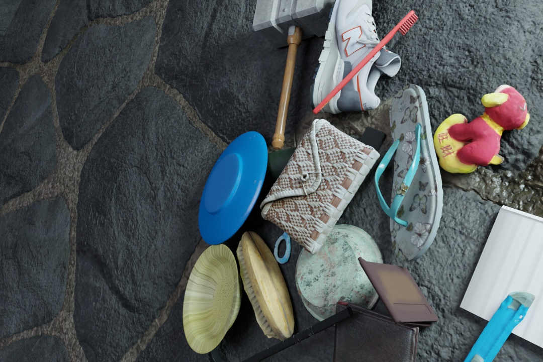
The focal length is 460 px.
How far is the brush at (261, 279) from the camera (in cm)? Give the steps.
Opposite edges: (245, 232), (285, 339)
True size across the view ≈ 18.7 cm
Size in pixels = √((285 - 245)² + (339 - 232)²) = 114 px
Distance = focal length × true size / size in pixels = 460 × 18.7 / 114 = 75.5 cm
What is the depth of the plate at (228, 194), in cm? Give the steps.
Opposite edges: (258, 132), (207, 243)
True size across the view ≈ 22.5 cm
Size in pixels = √((258 - 207)² + (243 - 132)²) = 122 px
Distance = focal length × true size / size in pixels = 460 × 22.5 / 122 = 84.8 cm
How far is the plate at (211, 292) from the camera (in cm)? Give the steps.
Opposite edges: (211, 245), (211, 351)
True size across the view ≈ 18.5 cm
Size in pixels = 351 - 245 = 106 px
Distance = focal length × true size / size in pixels = 460 × 18.5 / 106 = 80.3 cm
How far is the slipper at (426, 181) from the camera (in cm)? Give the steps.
Opposite edges: (394, 97), (423, 254)
True size across the view ≈ 22.8 cm
Size in pixels = √((423 - 394)² + (254 - 97)²) = 160 px
Distance = focal length × true size / size in pixels = 460 × 22.8 / 160 = 65.5 cm
